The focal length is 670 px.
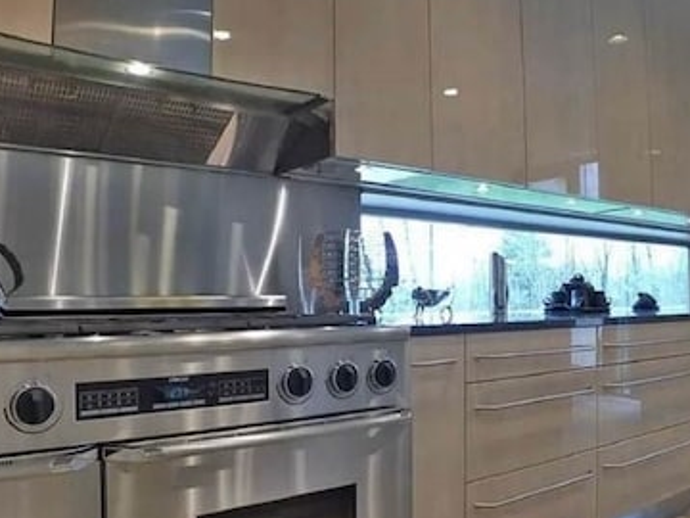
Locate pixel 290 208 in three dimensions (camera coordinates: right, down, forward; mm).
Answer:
(-186, -170, 2247)

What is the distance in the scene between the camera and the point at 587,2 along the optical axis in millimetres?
2893

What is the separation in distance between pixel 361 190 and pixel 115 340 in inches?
52.7

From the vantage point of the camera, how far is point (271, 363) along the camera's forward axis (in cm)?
150

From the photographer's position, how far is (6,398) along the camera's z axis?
3.84ft

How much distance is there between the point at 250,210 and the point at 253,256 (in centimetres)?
15

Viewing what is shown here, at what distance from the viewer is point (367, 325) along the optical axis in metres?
1.71

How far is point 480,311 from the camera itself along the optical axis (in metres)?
2.97

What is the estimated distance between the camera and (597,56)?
2.95m

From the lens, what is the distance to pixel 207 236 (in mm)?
2071

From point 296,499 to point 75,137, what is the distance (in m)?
1.14

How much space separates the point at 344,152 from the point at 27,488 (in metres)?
1.26

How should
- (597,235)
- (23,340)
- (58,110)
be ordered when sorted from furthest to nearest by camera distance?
(597,235)
(58,110)
(23,340)

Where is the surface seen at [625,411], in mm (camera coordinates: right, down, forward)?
(1040, 567, 2500)

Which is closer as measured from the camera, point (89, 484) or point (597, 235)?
point (89, 484)

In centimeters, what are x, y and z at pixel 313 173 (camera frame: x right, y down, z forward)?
(-11, -29, 225)

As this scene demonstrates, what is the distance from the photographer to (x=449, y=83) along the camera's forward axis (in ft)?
7.60

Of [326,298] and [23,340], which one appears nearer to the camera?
[23,340]

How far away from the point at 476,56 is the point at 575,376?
46.2 inches

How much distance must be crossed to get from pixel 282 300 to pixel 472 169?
0.82m

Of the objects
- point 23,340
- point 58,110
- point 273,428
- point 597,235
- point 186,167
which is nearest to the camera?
point 23,340

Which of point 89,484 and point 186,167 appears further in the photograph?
point 186,167

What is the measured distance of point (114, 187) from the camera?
1.93 metres
